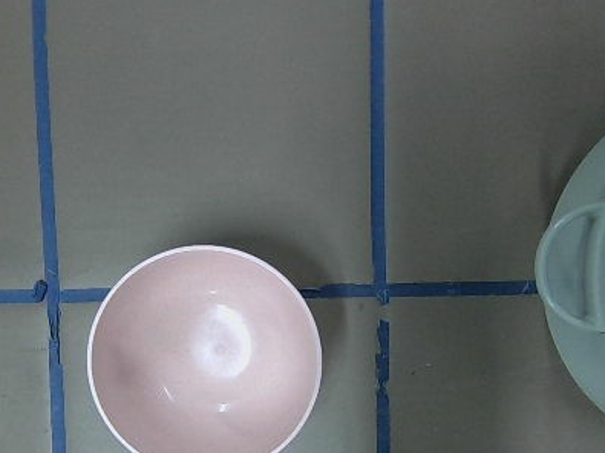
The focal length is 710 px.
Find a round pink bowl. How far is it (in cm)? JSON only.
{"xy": [202, 340], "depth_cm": 51.2}
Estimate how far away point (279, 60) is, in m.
0.51
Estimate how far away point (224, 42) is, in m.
0.51
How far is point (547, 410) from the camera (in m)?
0.52
